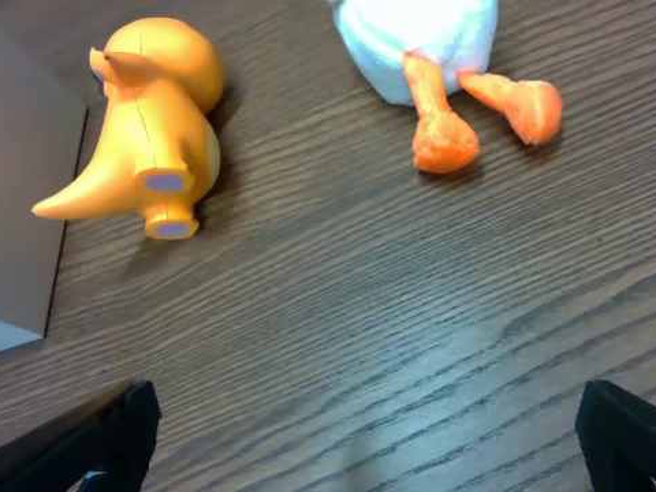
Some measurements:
lens-to-pixel x=213, y=319 distance: 22.6 cm
camera range to pixel x=127, y=152: 21.8 cm
more distant of pixel x=357, y=308 / pixel x=644, y=451: pixel x=357, y=308
